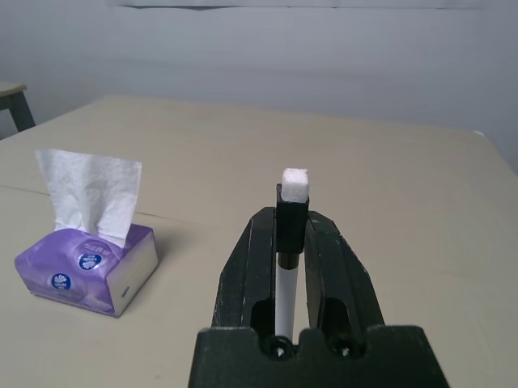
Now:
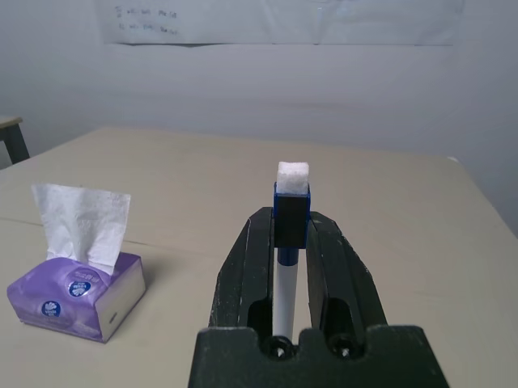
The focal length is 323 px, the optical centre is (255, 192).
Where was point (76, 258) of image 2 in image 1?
[85, 229]
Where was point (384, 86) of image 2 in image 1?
[406, 53]
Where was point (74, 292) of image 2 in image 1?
[84, 265]
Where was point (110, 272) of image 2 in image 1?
[121, 245]
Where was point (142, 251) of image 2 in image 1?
[155, 224]
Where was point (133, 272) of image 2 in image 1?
[146, 244]
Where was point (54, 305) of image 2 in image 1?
[64, 278]
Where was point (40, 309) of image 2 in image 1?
[50, 282]
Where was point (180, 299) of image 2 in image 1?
[194, 273]
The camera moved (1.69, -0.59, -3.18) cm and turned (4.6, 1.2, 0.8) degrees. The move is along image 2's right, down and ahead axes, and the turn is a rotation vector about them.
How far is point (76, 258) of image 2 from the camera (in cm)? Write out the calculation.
Same point in image 1: (85, 229)
Lens distortion: small
With the camera's turn undone = (85, 229) rotated by (-4.6, -1.2, -0.8) degrees = (75, 259)
Disparity in x = 75 - 76 = -1 px, too small to triangulate
Depth by eye: about 38.9 cm
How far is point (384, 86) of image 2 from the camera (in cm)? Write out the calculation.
Same point in image 1: (406, 53)
Lens distortion: small
With the camera's turn undone = (406, 53) rotated by (-4.6, -1.2, -0.8) degrees = (392, 82)
Disparity in x = 392 - 384 = 8 px, too small to triangulate
Depth by eye: about 123.7 cm
